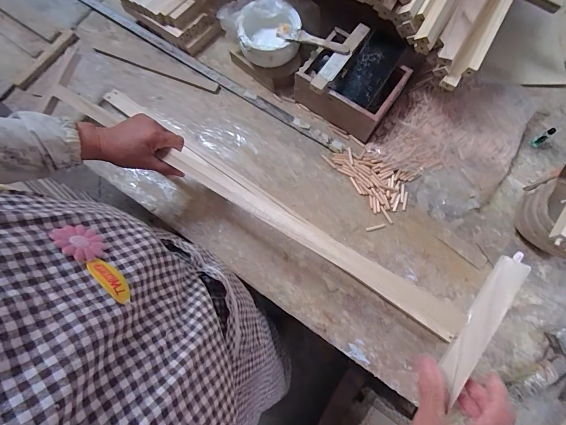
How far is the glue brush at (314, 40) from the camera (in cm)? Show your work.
Edge pixels: (276, 29), (348, 54)
Actual size parallel to the image plane ≈ 14.6 cm
Size in pixels = √((348 − 276)² + (54 − 29)²) = 76 px
Focal length ≈ 310 px
Depth = focal length × actual size ÷ size in pixels = 310 × 14.6 ÷ 76 = 59.6 cm
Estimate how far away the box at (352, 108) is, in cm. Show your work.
Edge pixels: (382, 34), (323, 119)
Actual size parallel to the image plane ≈ 21.0 cm
Size in pixels = √((382 − 323)² + (119 − 34)²) = 103 px
Depth = focal length × actual size ÷ size in pixels = 310 × 21.0 ÷ 103 = 63.2 cm
